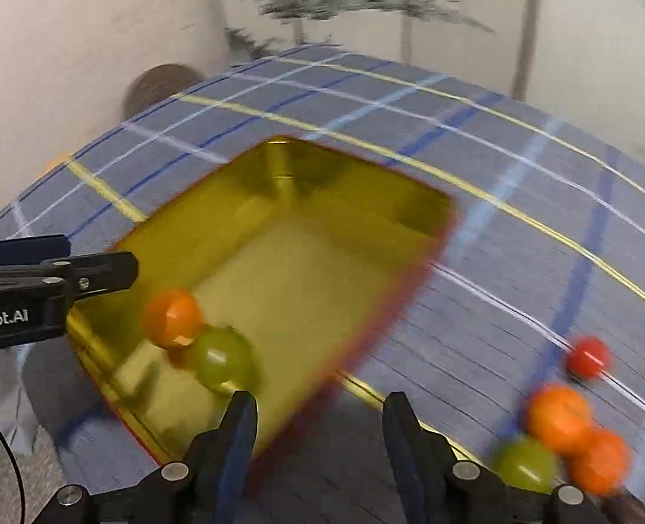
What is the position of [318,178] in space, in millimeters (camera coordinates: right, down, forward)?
(-4, -73, 315)

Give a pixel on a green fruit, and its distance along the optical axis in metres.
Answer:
(526,464), 0.133 metres

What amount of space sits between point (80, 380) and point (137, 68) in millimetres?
1676

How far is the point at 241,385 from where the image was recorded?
0.191m

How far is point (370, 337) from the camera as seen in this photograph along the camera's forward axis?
184 mm

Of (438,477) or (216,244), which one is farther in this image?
(216,244)

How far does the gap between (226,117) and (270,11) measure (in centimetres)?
122.6

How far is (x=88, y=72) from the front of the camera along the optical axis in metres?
1.212

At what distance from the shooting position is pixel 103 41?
1185 millimetres

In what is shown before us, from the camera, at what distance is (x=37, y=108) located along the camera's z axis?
3.636 ft

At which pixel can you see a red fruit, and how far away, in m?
[589, 358], 0.174 m

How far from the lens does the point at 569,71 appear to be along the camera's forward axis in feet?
2.005

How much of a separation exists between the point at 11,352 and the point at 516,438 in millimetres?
391

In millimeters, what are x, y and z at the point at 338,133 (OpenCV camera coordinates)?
(19, -149, 403)

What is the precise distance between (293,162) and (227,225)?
8.1cm

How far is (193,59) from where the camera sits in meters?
1.549

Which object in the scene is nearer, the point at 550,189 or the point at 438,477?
the point at 438,477

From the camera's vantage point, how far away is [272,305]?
24.3 cm

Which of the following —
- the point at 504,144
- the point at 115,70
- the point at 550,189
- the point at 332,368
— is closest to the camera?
the point at 332,368

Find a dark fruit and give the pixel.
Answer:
(631,514)
